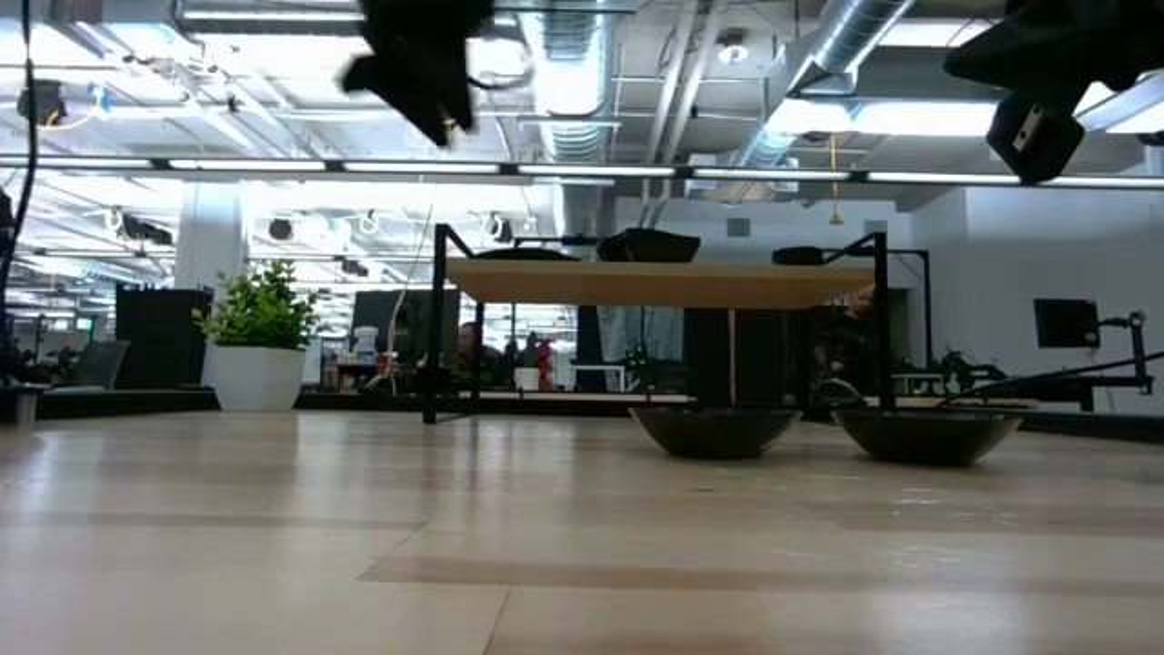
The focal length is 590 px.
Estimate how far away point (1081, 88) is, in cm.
37.0
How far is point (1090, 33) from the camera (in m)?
0.33
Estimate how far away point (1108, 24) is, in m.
0.32
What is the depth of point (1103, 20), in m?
0.32
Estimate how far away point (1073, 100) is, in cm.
37.7
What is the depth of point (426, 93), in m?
0.47
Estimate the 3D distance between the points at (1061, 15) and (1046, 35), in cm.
2.8
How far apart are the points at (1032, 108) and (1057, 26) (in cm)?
9.8
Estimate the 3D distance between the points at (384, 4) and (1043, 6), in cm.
41.1
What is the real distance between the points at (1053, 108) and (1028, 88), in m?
0.03
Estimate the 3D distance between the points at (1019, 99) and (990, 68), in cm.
9.1
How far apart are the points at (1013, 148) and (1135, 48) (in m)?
0.09
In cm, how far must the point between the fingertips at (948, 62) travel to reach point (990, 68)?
2.3
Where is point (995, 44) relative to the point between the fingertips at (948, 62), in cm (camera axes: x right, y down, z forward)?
1.9, -0.5, -1.4
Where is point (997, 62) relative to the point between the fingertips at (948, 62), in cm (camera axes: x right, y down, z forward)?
2.2, 0.5, -1.2
